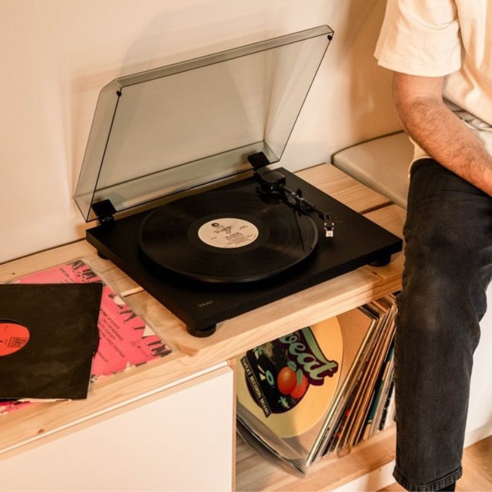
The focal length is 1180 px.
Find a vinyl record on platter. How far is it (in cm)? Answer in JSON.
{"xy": [227, 237], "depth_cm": 197.1}
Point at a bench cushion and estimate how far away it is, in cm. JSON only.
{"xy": [380, 165], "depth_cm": 231.3}
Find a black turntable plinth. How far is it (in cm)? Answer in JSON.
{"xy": [244, 259], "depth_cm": 191.3}
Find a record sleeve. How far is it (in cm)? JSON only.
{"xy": [310, 388], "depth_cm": 216.4}
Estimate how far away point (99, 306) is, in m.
1.88
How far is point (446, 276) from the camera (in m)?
1.88
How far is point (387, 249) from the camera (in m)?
1.98
